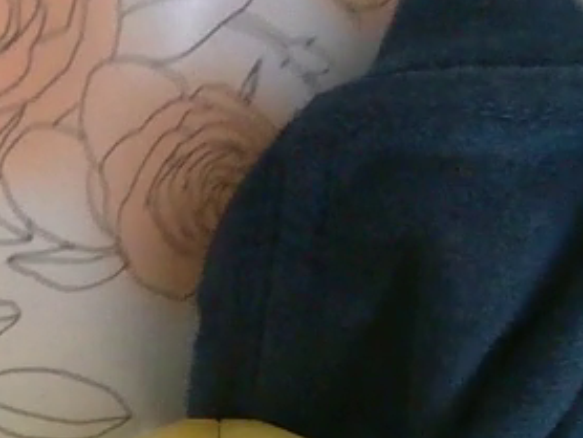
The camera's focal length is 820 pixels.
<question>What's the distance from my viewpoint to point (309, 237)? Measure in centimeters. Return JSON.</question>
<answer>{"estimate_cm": 9.8}</answer>
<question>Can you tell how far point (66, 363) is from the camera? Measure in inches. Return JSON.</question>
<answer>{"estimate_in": 3.6}</answer>
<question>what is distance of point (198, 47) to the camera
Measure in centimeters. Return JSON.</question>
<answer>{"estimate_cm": 9.6}</answer>
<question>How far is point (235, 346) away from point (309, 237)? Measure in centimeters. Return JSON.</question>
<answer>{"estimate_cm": 1.6}</answer>
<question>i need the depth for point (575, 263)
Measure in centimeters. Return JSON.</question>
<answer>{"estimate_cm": 10.0}</answer>
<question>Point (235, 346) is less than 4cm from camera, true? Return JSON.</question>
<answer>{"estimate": false}</answer>
